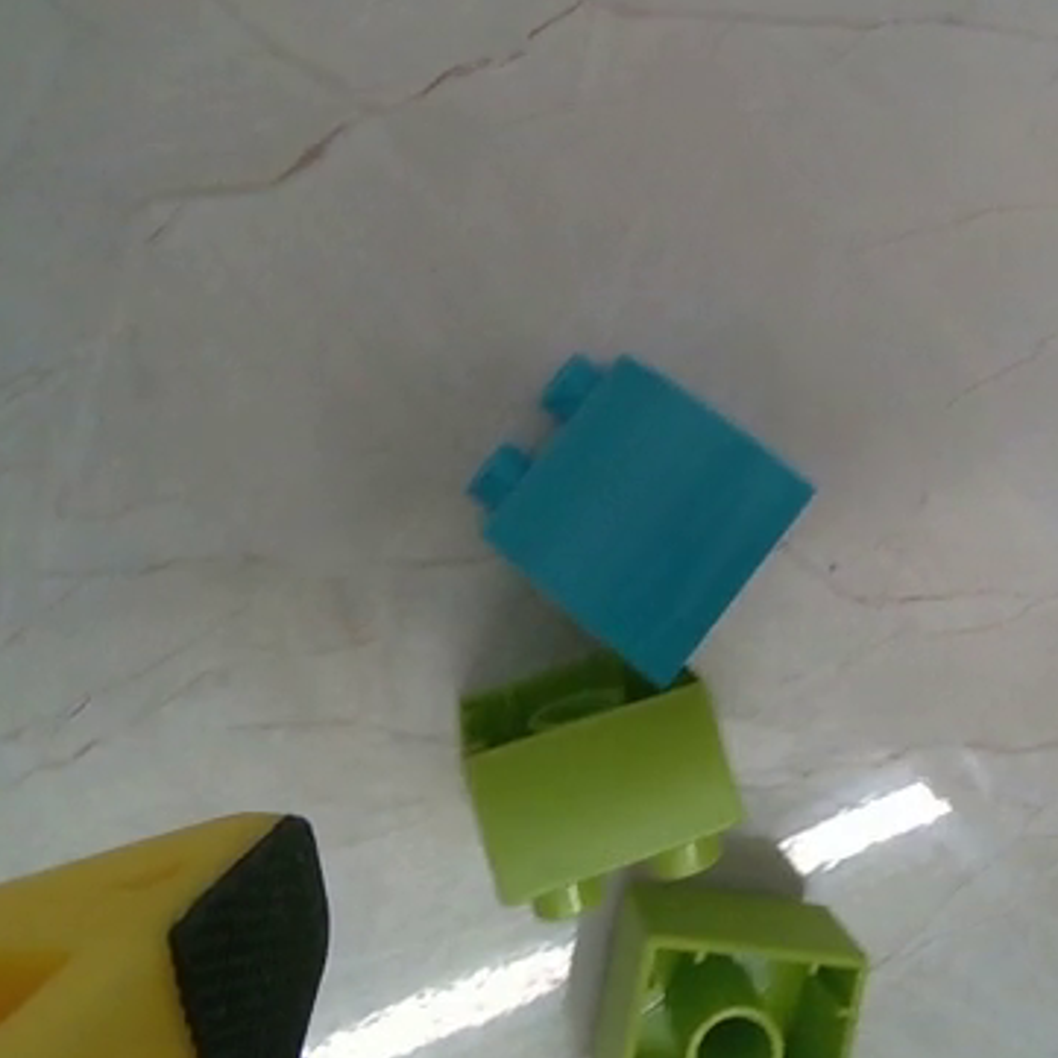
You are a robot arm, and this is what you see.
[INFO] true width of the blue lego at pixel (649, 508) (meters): 0.032
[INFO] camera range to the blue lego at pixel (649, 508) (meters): 0.144
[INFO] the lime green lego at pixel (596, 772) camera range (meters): 0.139
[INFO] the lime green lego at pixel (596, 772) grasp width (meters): 0.030
